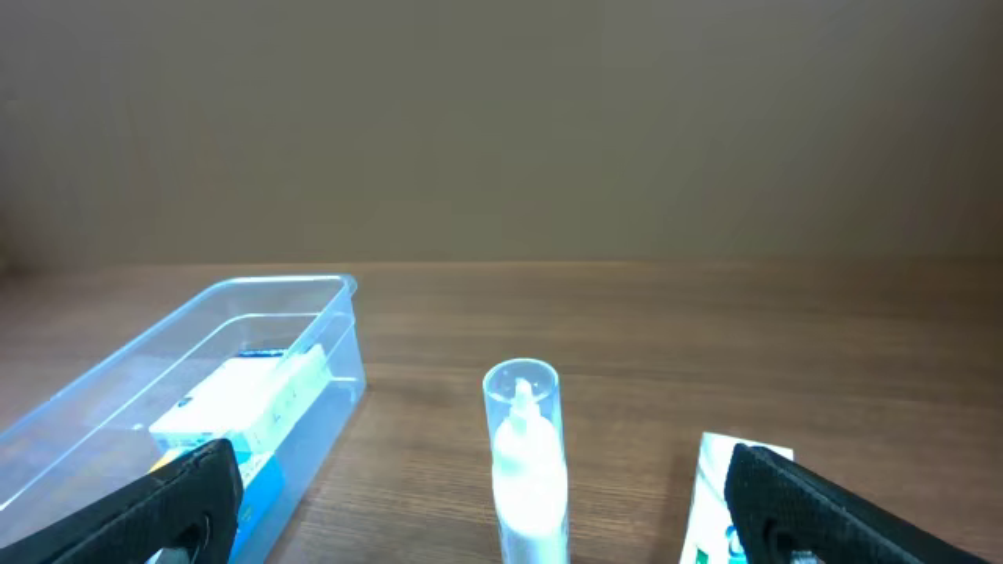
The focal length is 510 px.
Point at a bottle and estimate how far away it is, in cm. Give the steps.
Location: (521, 381)
Edges: (492, 465), (565, 459)
Span in pixels = √((565 − 492)² + (465 − 459)²) = 73 px
True span ≈ 2.9 cm
Depth = focal length × true span / span in pixels = 510 × 2.9 / 73 = 20.3 cm
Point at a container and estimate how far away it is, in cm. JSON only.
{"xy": [82, 447], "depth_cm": 30.5}
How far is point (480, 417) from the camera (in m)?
0.380
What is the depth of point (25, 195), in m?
0.773
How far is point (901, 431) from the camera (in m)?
0.323
